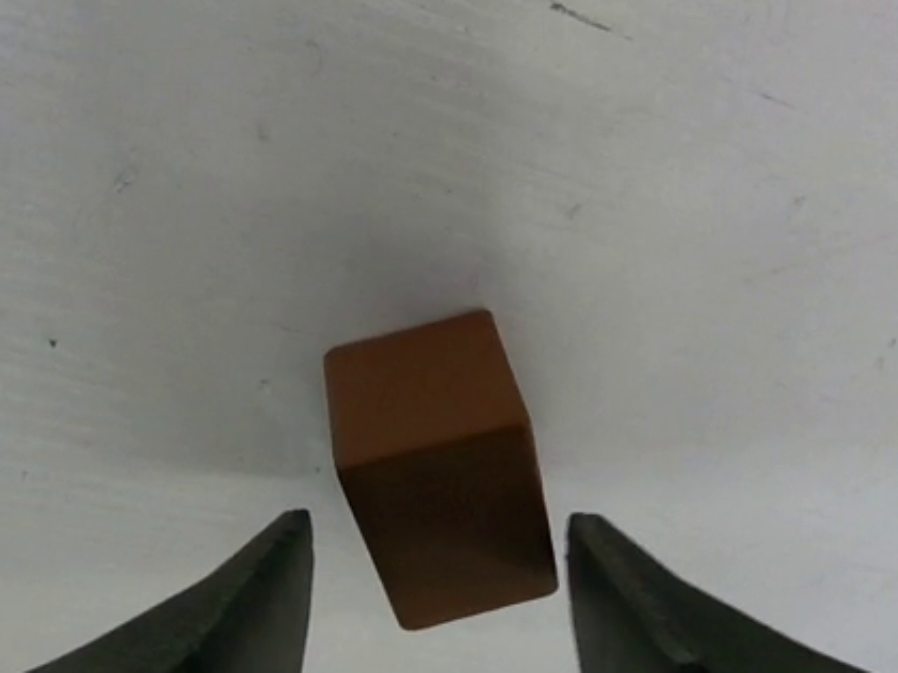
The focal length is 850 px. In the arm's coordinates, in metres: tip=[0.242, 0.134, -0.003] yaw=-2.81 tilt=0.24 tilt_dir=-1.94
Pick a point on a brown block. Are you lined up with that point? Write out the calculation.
Brown block: pixel (436, 464)
Spot straight below the gripper: (448, 513)
Gap right in the image ~ -0.004 m
Gap up in the image ~ 0.026 m
Image right, in the arm's axes = (cos(yaw), sin(yaw)) = (cos(-2.81), sin(-2.81)) = (-0.946, -0.326)
Image up, in the arm's axes = (-sin(yaw), cos(yaw)) = (0.326, -0.946)
Move = gap right * image right + gap up * image up = -0.004 * (-0.946, -0.326) + 0.026 * (0.326, -0.946) = (0.012, -0.023) m
Goal = tip + move = (0.242, 0.134) + (0.012, -0.023) = (0.254, 0.111) m
Distance to move = sqrt(0.012**2 + (-0.023)**2) = 0.026 m
Lined up (within 0.02 m)? 0.026 >= 0.02, so no
